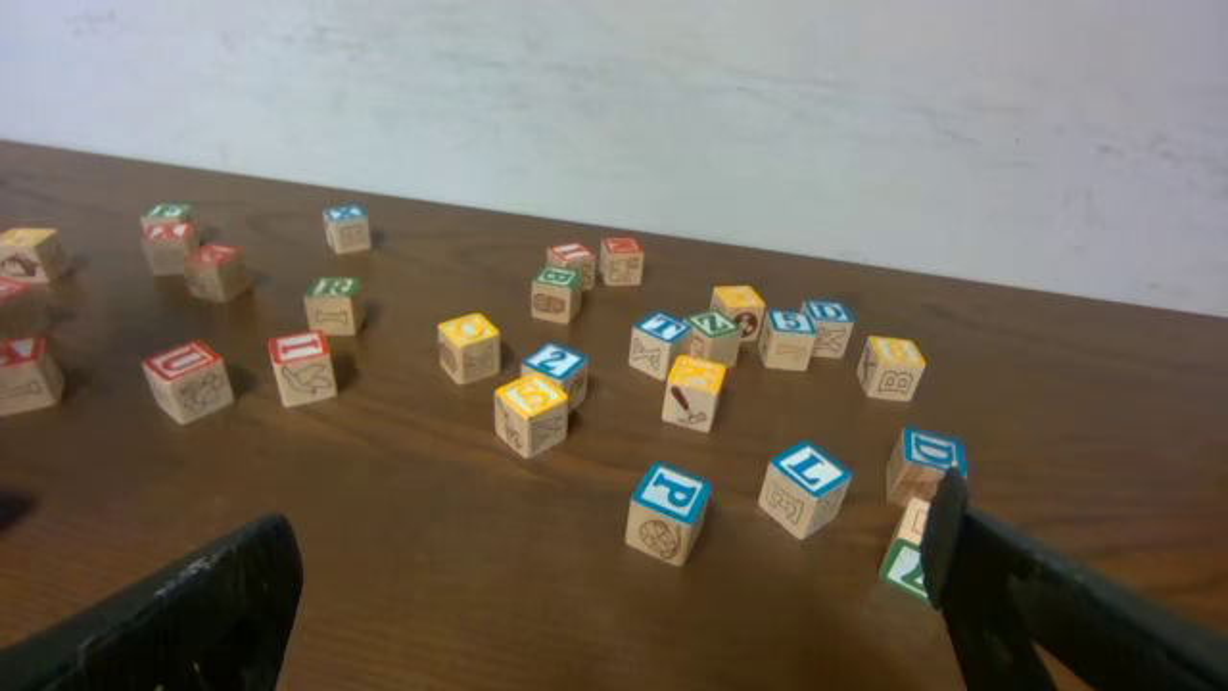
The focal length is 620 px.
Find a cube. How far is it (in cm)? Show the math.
Pixel: (666, 511)
Opposite edges: (650, 554), (682, 473)
Apparent span = √((682 - 650)² + (554 - 473)²) = 87 px
Actual span ≈ 4.0 cm
Depth = focal length · actual span / apparent span = 620 · 4.0 / 87 = 28.5 cm
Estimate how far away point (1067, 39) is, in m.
0.480
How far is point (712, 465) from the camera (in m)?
0.351
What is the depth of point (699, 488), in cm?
29.1
